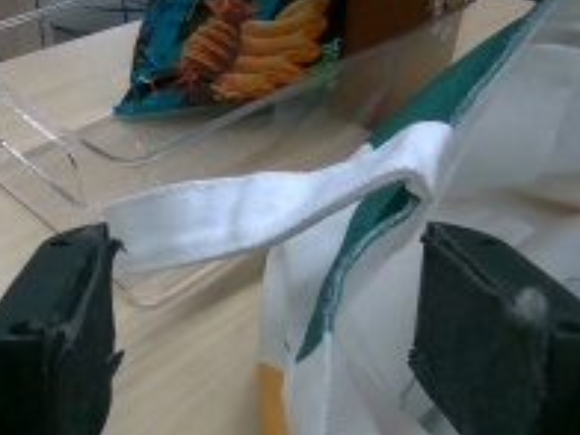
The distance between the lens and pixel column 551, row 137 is 282 mm.
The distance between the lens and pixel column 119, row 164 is 229 mm.
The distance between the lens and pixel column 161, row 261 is 177 mm.
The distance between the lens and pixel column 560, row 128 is 282 mm.
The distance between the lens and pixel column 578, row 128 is 283 mm.
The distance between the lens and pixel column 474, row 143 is 274 mm.
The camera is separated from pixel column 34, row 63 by 344 mm.
